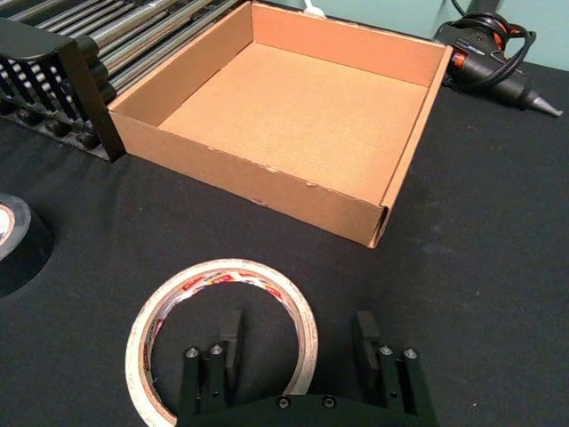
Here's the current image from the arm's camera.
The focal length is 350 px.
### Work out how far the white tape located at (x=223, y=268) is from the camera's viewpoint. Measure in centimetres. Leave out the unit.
19.9

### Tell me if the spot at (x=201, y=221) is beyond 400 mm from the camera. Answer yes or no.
No

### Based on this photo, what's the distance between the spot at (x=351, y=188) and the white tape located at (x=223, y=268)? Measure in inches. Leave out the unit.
4.2

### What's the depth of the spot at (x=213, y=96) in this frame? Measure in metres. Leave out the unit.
0.312

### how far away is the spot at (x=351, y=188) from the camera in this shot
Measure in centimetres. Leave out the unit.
24.6

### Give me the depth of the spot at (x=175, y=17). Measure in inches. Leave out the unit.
10.7

